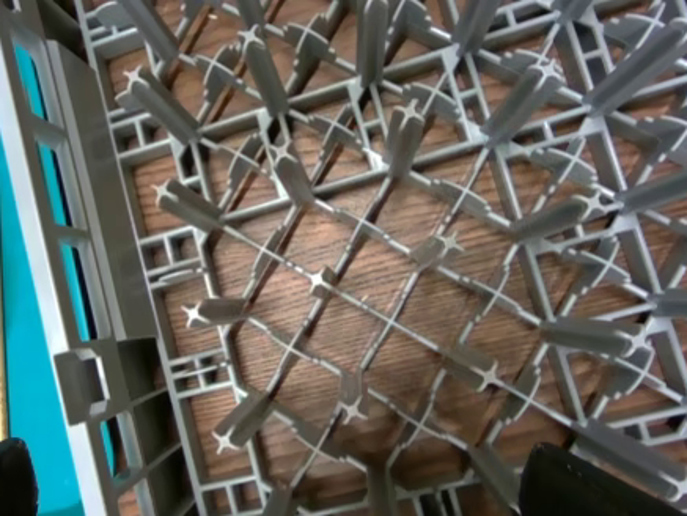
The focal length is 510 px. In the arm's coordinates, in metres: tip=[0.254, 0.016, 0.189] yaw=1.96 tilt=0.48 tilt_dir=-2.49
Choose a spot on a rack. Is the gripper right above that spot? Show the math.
Rack: at (407, 283)
Going straight down, the gripper lands at: (322, 355)
Offset right in the picture ≈ 0.046 m
Offset up in the picture ≈ 0.039 m
Picture right, in the arm's axes = (cos(yaw), sin(yaw)) = (cos(1.96), sin(1.96)) = (-0.379, 0.925)
Picture up, in the arm's axes = (-sin(yaw), cos(yaw)) = (-0.925, -0.379)
Move = offset right * picture right + offset up * picture up = 0.046 * (-0.379, 0.925) + 0.039 * (-0.925, -0.379) = (-0.054, 0.028) m
Target = tip + move = (0.254, 0.016) + (-0.054, 0.028) = (0.200, 0.044) m
Distance to move = sqrt((-0.054)^2 + 0.028^2) = 0.061 m
Lined up (within 0.02 m)? 0.061 >= 0.02, so no
